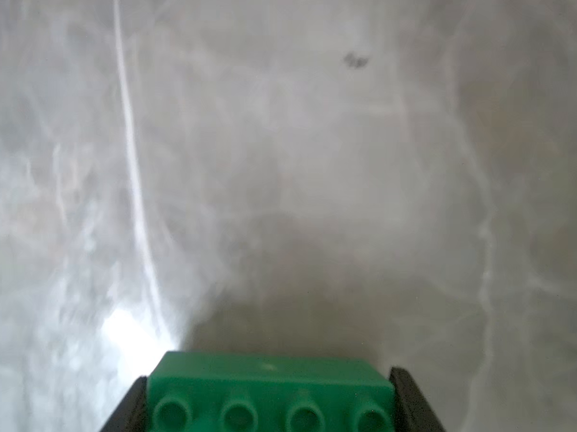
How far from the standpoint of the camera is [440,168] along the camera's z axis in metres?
0.112

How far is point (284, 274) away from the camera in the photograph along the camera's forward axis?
0.110m

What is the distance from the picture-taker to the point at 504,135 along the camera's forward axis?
113 millimetres

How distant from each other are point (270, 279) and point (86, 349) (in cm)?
7.1

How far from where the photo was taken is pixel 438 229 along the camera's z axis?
11.2 cm

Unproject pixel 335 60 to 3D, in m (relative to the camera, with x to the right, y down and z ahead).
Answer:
(0.015, -0.048, 0.110)

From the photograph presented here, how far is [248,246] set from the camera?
0.109 m

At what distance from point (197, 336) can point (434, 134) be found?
101 mm

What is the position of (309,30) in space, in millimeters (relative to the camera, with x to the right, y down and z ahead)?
(6, -58, 109)

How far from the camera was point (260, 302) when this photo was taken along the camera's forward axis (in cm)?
11.0

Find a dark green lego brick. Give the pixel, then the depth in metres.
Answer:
(268,423), 0.076 metres

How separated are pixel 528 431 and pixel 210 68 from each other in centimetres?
15.1

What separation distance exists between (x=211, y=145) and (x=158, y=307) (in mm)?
56

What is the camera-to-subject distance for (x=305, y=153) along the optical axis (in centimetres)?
11.0

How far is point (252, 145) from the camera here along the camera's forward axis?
10.9 centimetres
